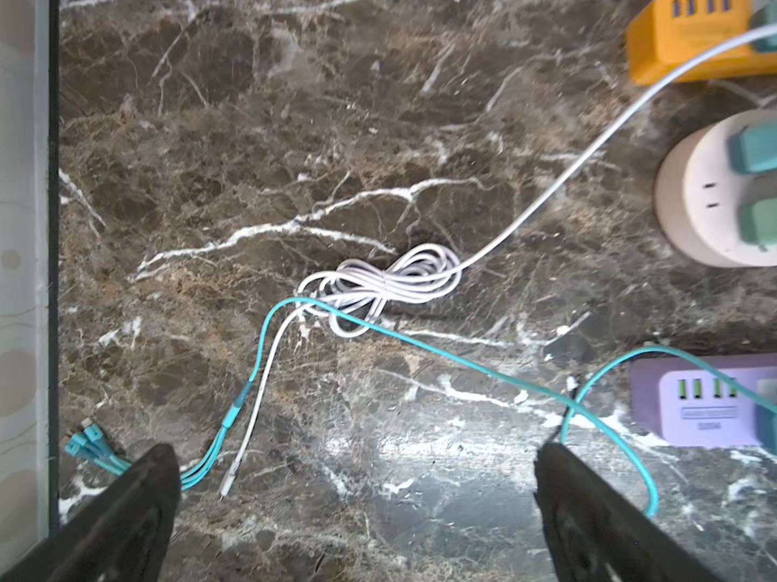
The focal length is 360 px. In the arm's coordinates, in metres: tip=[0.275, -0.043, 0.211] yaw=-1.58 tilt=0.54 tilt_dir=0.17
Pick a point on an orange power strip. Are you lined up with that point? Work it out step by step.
Orange power strip: at (692, 16)
Where the gripper would land: (379, 344)
Error right in the image ≈ 0.220 m
Error up in the image ≈ 0.218 m
Image right, in the arm's axes = (cos(yaw), sin(yaw)) = (cos(-1.58), sin(-1.58)) = (-0.009, -1.000)
Image up, in the arm's axes = (-sin(yaw), cos(yaw)) = (1.000, -0.009)
Move = error right × image right + error up × image up = 0.220 × (-0.009, -1.000) + 0.218 × (1.000, -0.009) = (0.216, -0.222) m
Goal = tip + move = (0.275, -0.043) + (0.216, -0.222) = (0.491, -0.265) m
Length of the move = √(0.216² + (-0.222)²) = 0.310 m
Lined up (within 0.02 m)? 0.310 ≥ 0.02, so no
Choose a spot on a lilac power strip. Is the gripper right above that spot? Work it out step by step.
Lilac power strip: at (689, 407)
Where the gripper would land: (379, 344)
Error right in the image ≈ 0.211 m
Error up in the image ≈ -0.034 m
Image right, in the arm's axes = (cos(yaw), sin(yaw)) = (cos(-1.58), sin(-1.58)) = (-0.009, -1.000)
Image up, in the arm's axes = (-sin(yaw), cos(yaw)) = (1.000, -0.009)
Move = error right × image right + error up × image up = 0.211 × (-0.009, -1.000) + (-0.034) × (1.000, -0.009) = (-0.036, -0.211) m
Goal = tip + move = (0.275, -0.043) + (-0.036, -0.211) = (0.239, -0.254) m
Length of the move = √((-0.036)² + (-0.211)²) = 0.214 m
Lined up (within 0.02 m)? 0.214 ≥ 0.02, so no
